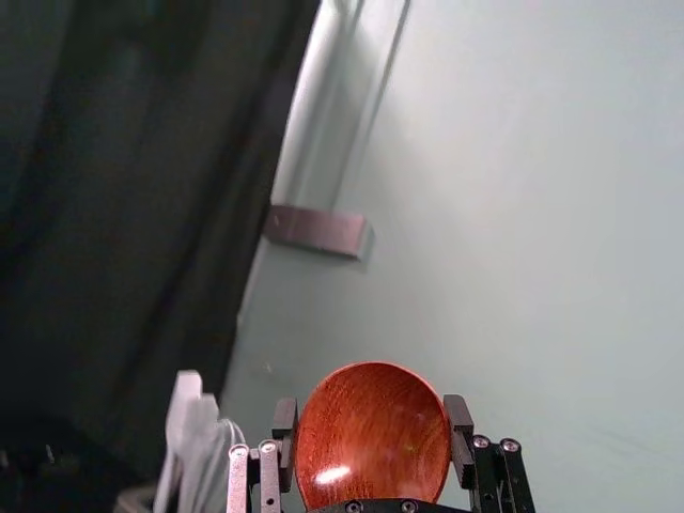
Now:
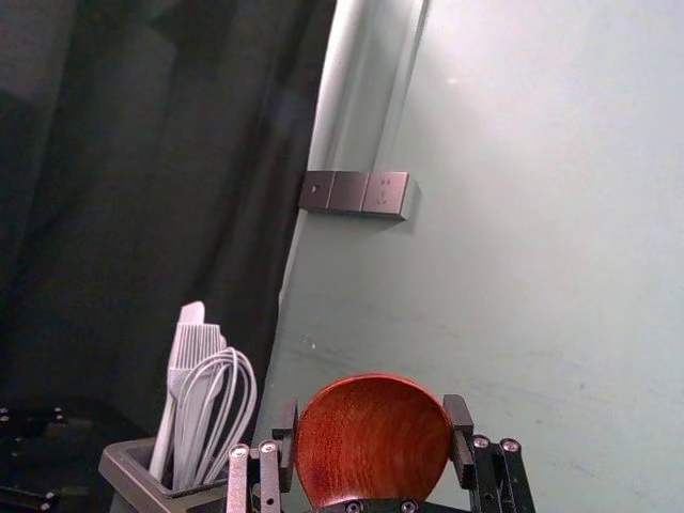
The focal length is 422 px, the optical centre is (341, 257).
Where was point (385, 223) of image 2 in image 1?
[341, 261]
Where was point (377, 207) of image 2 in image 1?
[335, 246]
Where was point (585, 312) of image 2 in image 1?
[503, 356]
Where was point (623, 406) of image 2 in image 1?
[526, 436]
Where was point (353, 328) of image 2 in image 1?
[305, 353]
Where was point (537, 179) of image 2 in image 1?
[473, 236]
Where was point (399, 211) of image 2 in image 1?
[354, 251]
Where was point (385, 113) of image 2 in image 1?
[347, 157]
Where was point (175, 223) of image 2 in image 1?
[143, 249]
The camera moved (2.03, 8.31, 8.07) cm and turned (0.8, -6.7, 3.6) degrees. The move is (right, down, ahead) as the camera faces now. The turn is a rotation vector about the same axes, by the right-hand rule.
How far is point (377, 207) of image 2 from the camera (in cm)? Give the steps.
Match in image 1: (335, 246)
Lens distortion: small
With the camera's turn undone = (335, 246) rotated by (-0.8, 6.7, -3.6) degrees = (384, 251)
Parallax in y = 251 - 207 = 44 px
Pixels from centre = 251 - 257 = -6 px
Depth = (focal length * move down - pixels from centre * move ahead) / parallax = (422 * 8.31 - (-6) * 8.07) / 44 = (3506.82 - (-48.42)) / 44 = 3555.24 / 44 = 80.8 cm
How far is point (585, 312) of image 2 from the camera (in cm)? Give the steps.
Match in image 1: (503, 356)
Lens distortion: small
With the camera's turn undone = (503, 356) rotated by (-0.8, 6.7, -3.6) degrees = (570, 355)
Parallax in y = 355 - 312 = 43 px
Pixels from centre = 355 - 257 = 98 px
Depth = (focal length * move down - pixels from centre * move ahead) / parallax = (422 * 8.31 - 98 * 8.07) / 43 = (3506.82 - 790.86) / 43 = 2715.96 / 43 = 63.2 cm
